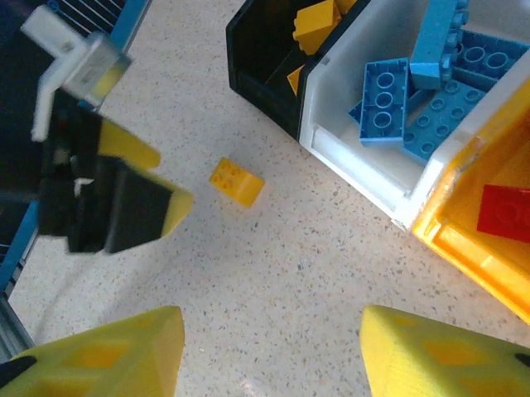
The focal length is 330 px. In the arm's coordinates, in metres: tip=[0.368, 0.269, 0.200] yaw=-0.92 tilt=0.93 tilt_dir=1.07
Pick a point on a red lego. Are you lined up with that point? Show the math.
Red lego: at (505, 211)
Spot straight below the gripper: (388, 321)
Error right in the image ≈ 0.085 m
Error up in the image ≈ 0.062 m
Image right, in the arm's axes = (cos(yaw), sin(yaw)) = (cos(-0.92), sin(-0.92)) = (0.606, -0.796)
Image up, in the arm's axes = (-sin(yaw), cos(yaw)) = (0.796, 0.606)
Move = error right × image right + error up × image up = 0.085 × (0.606, -0.796) + 0.062 × (0.796, 0.606) = (0.101, -0.030) m
New position = tip + move = (0.368, 0.269) + (0.101, -0.030) = (0.469, 0.239) m
Length of the move = √(0.101² + (-0.030)²) = 0.105 m
Lined up (within 0.02 m)? 0.105 ≥ 0.02, so no
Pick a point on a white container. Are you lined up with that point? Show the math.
White container: at (356, 161)
Spot straight below the gripper: (388, 321)
Error right in the image ≈ 0.001 m
Error up in the image ≈ 0.112 m
Image right, in the arm's axes = (cos(yaw), sin(yaw)) = (cos(-0.92), sin(-0.92)) = (0.606, -0.796)
Image up, in the arm's axes = (-sin(yaw), cos(yaw)) = (0.796, 0.606)
Move = error right × image right + error up × image up = 0.001 × (0.606, -0.796) + 0.112 × (0.796, 0.606) = (0.090, 0.067) m
New position = tip + move = (0.368, 0.269) + (0.090, 0.067) = (0.458, 0.336) m
Length of the move = √(0.090² + 0.067²) = 0.112 m
Lined up (within 0.02 m)? 0.112 ≥ 0.02, so no
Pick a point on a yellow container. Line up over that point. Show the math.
Yellow container: at (464, 240)
Spot straight below the gripper: (388, 321)
Error right in the image ≈ 0.059 m
Error up in the image ≈ 0.044 m
Image right, in the arm's axes = (cos(yaw), sin(yaw)) = (cos(-0.92), sin(-0.92)) = (0.606, -0.796)
Image up, in the arm's axes = (-sin(yaw), cos(yaw)) = (0.796, 0.606)
Move = error right × image right + error up × image up = 0.059 × (0.606, -0.796) + 0.044 × (0.796, 0.606) = (0.071, -0.020) m
New position = tip + move = (0.368, 0.269) + (0.071, -0.020) = (0.439, 0.249) m
Length of the move = √(0.071² + (-0.020)²) = 0.074 m
Lined up to begin with (within 0.02 m)? 0.074 ≥ 0.02, so no
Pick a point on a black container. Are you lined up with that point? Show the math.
Black container: at (265, 66)
Spot straight below the gripper: (388, 321)
Error right in the image ≈ -0.089 m
Error up in the image ≈ 0.263 m
Image right, in the arm's axes = (cos(yaw), sin(yaw)) = (cos(-0.92), sin(-0.92)) = (0.606, -0.796)
Image up, in the arm's axes = (-sin(yaw), cos(yaw)) = (0.796, 0.606)
Move = error right × image right + error up × image up = -0.089 × (0.606, -0.796) + 0.263 × (0.796, 0.606) = (0.155, 0.230) m
New position = tip + move = (0.368, 0.269) + (0.155, 0.230) = (0.523, 0.499) m
Length of the move = √(0.155² + 0.230²) = 0.277 m
Lined up (within 0.02 m)? 0.277 ≥ 0.02, so no
